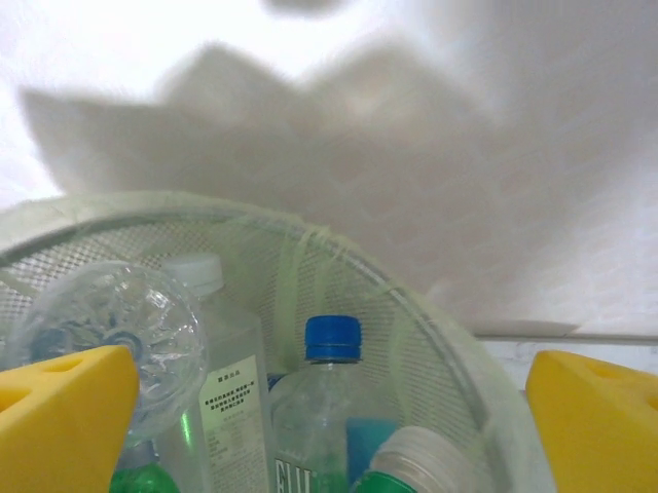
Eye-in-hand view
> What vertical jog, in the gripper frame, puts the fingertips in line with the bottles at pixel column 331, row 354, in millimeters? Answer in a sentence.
For the arm to point straight at the bottles at pixel column 331, row 354, its up/down shift in the tool frame is 81 millimeters down.
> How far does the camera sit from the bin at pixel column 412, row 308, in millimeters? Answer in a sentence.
In camera coordinates, the bin at pixel column 412, row 308 has a depth of 192 millimeters.
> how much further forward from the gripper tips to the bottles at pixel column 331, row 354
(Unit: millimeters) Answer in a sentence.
To be level with the bottles at pixel column 331, row 354, the gripper must still advance 86 millimeters.
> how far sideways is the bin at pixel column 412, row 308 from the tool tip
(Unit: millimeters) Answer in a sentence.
To line the gripper up with the bin at pixel column 412, row 308, it needs to move 38 millimeters to the right.
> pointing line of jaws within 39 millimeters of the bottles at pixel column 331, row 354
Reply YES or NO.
NO.
